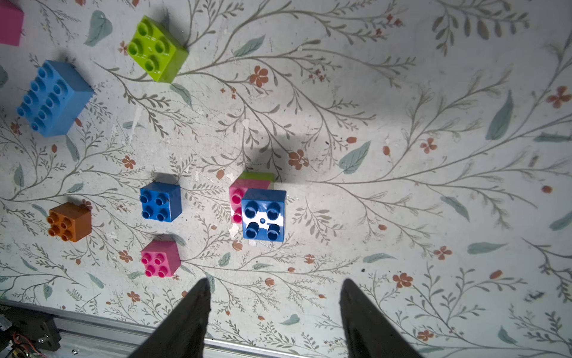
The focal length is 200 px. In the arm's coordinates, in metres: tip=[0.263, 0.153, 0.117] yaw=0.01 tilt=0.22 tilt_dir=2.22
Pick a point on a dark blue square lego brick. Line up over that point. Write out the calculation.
Dark blue square lego brick: pixel (263, 208)
Going straight down, the gripper lands at: (293, 196)
Error right in the picture ~ -0.019 m
Error up in the picture ~ 0.013 m, after correcting for the viewing angle (in raw pixels, the point is below the landing spot)
Picture right, in the arm's axes = (cos(yaw), sin(yaw)) = (cos(0.01), sin(0.01)) = (1.000, 0.010)
Picture up, in the arm's axes = (-sin(yaw), cos(yaw)) = (-0.010, 1.000)
Move = error right * picture right + error up * picture up = -0.019 * (1.000, 0.010) + 0.013 * (-0.010, 1.000) = (-0.019, 0.013) m
Goal = tip + move = (0.263, 0.153) + (-0.019, 0.013) = (0.244, 0.166) m
Length of the move = sqrt((-0.019)**2 + 0.013**2) = 0.023 m
Lined up before moving (within 0.02 m)? 0.023 >= 0.02, so no
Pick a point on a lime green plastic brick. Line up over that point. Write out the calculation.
Lime green plastic brick: pixel (155, 50)
Going straight down, the gripper lands at: (293, 196)
Error right in the picture ~ -0.109 m
Error up in the picture ~ 0.118 m
Picture right, in the arm's axes = (cos(yaw), sin(yaw)) = (cos(0.01), sin(0.01)) = (1.000, 0.010)
Picture up, in the arm's axes = (-sin(yaw), cos(yaw)) = (-0.010, 1.000)
Move = error right * picture right + error up * picture up = -0.109 * (1.000, 0.010) + 0.118 * (-0.010, 1.000) = (-0.110, 0.117) m
Goal = tip + move = (0.263, 0.153) + (-0.110, 0.117) = (0.153, 0.270) m
Length of the move = sqrt((-0.110)**2 + 0.117**2) = 0.161 m
Lined up before moving (within 0.02 m)? 0.161 >= 0.02, so no
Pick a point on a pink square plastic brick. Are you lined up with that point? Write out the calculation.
Pink square plastic brick: pixel (159, 254)
Going straight down, the gripper lands at: (293, 196)
Error right in the picture ~ -0.146 m
Error up in the picture ~ -0.067 m
Picture right, in the arm's axes = (cos(yaw), sin(yaw)) = (cos(0.01), sin(0.01)) = (1.000, 0.010)
Picture up, in the arm's axes = (-sin(yaw), cos(yaw)) = (-0.010, 1.000)
Move = error right * picture right + error up * picture up = -0.146 * (1.000, 0.010) + (-0.067) * (-0.010, 1.000) = (-0.145, -0.068) m
Goal = tip + move = (0.263, 0.153) + (-0.145, -0.068) = (0.118, 0.085) m
Length of the move = sqrt((-0.145)**2 + (-0.068)**2) = 0.160 m
Lined up (within 0.02 m)? 0.160 >= 0.02, so no
